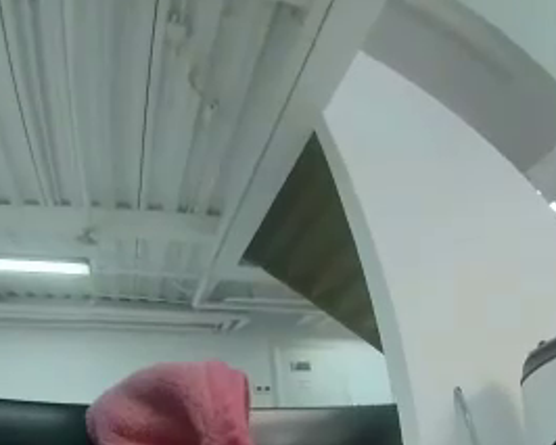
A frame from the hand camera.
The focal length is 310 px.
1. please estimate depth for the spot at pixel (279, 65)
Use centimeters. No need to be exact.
Depth: 164 cm.
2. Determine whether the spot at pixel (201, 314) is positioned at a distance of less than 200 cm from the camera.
No.
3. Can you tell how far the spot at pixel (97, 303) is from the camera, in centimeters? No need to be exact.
Looks like 308 cm.
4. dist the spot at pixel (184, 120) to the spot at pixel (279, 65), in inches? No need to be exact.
It's about 25 in.
